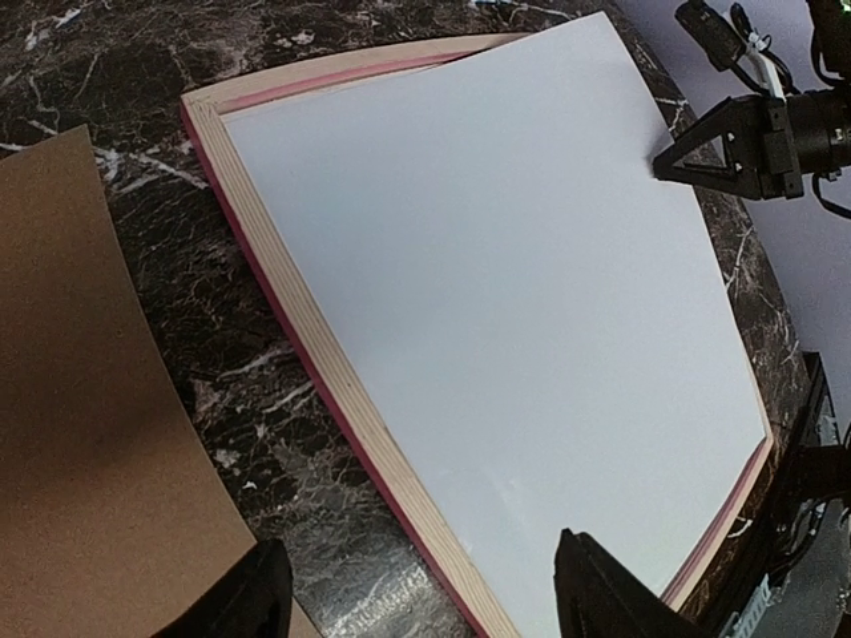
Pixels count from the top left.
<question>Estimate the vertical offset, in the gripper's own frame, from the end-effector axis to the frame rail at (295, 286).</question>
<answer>up by 0.9 in</answer>
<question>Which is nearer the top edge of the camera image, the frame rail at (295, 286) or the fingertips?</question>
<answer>the frame rail at (295, 286)</answer>
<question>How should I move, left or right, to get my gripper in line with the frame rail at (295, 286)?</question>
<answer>left</answer>
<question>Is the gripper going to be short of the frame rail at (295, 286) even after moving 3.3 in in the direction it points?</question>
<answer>yes</answer>
